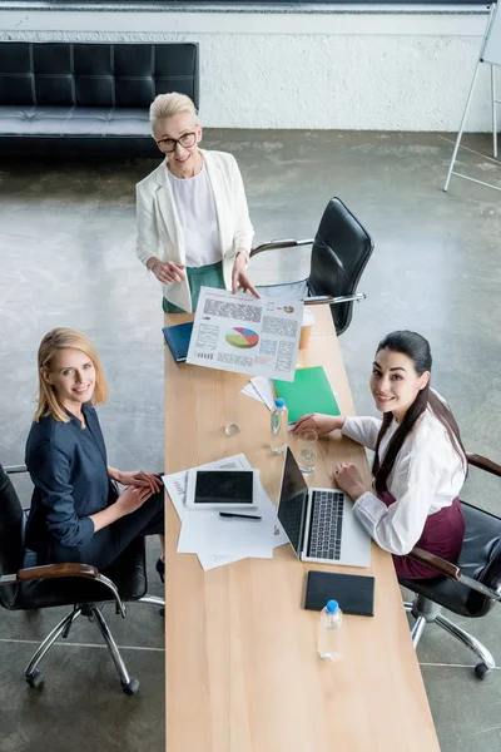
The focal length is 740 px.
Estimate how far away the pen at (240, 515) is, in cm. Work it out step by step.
Edge pixels: (219, 514), (261, 518)
Actual size across the line of sight: about 14.1 cm
Size in the image = sqrt((261 - 219)^2 + (518 - 514)^2) = 42 px
Distance from the camera = focal length * actual size / size in the image = 740 * 14.1 / 42 = 248.4 cm
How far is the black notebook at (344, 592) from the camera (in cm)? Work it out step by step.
Edge pixels: (304, 590), (374, 596)
Actual size across the line of sight: about 20.9 cm
Size in the image = sqrt((374 - 304)^2 + (596 - 590)^2) = 70 px
Distance from the camera = focal length * actual size / size in the image = 740 * 20.9 / 70 = 220.9 cm
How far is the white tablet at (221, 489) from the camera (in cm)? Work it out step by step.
Edge pixels: (186, 489), (257, 489)
Actual size across the line of sight: about 24.4 cm
Size in the image = 257 - 186 = 71 px
Distance from the camera = focal length * actual size / size in the image = 740 * 24.4 / 71 = 254.3 cm
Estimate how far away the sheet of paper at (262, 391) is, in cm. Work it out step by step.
Edge pixels: (251, 378), (272, 409)
Actual size across the line of sight: about 14.9 cm
Size in the image = sqrt((272 - 251)^2 + (409 - 378)^2) = 37 px
Distance from the camera = focal length * actual size / size in the image = 740 * 14.9 / 37 = 298.0 cm
